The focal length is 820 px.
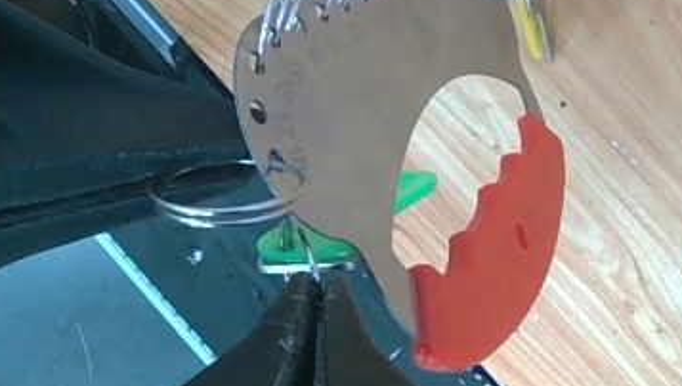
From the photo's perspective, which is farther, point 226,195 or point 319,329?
point 226,195

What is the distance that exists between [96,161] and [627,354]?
28.7 cm

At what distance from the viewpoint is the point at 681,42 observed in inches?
11.93

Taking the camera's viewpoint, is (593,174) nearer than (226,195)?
No

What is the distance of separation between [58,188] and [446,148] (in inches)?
10.00

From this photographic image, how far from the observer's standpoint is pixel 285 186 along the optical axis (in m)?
0.14

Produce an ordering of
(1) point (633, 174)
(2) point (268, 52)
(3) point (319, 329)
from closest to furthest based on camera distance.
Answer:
(3) point (319, 329) → (2) point (268, 52) → (1) point (633, 174)

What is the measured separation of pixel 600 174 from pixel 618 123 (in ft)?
0.07

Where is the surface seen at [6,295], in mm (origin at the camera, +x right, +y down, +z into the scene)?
(-214, 65, 528)

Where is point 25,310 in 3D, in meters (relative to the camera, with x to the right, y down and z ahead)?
(-0.200, 0.074, 0.525)

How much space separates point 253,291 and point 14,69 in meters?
0.30

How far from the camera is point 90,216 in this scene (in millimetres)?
128

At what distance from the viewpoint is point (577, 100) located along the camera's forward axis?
0.33 meters

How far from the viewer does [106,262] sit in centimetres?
47.6

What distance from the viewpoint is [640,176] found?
0.32 meters

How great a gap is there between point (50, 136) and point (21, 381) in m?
0.47

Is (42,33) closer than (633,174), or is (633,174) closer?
(42,33)

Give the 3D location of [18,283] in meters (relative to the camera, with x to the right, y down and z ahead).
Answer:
(-0.203, 0.057, 0.519)

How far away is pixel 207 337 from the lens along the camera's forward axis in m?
0.45

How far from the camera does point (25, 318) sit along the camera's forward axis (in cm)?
52.6

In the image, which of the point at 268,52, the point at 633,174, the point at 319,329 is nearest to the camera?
the point at 319,329

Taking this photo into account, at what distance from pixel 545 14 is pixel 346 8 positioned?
0.618ft

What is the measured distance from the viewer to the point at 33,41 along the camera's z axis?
0.14 metres
